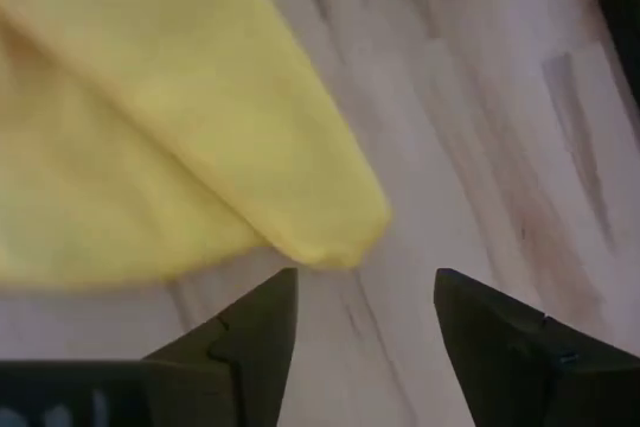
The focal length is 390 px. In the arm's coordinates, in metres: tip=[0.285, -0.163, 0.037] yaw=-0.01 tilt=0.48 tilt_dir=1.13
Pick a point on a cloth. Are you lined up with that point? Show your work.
Cloth: pixel (157, 154)
Where the gripper would land: (334, 271)
Error right in the image ~ -0.067 m
Error up in the image ~ 0.043 m
Image right, in the arm's axes = (cos(yaw), sin(yaw)) = (cos(-0.01), sin(-0.01)) = (1.000, -0.010)
Image up, in the arm's axes = (-sin(yaw), cos(yaw)) = (0.010, 1.000)
Move = error right * image right + error up * image up = -0.067 * (1.000, -0.010) + 0.043 * (0.010, 1.000) = (-0.067, 0.044) m
Target = tip + move = (0.285, -0.163) + (-0.067, 0.044) = (0.218, -0.119) m
Distance to move = sqrt((-0.067)**2 + 0.044**2) = 0.080 m
Lined up (within 0.02 m)? 0.080 >= 0.02, so no
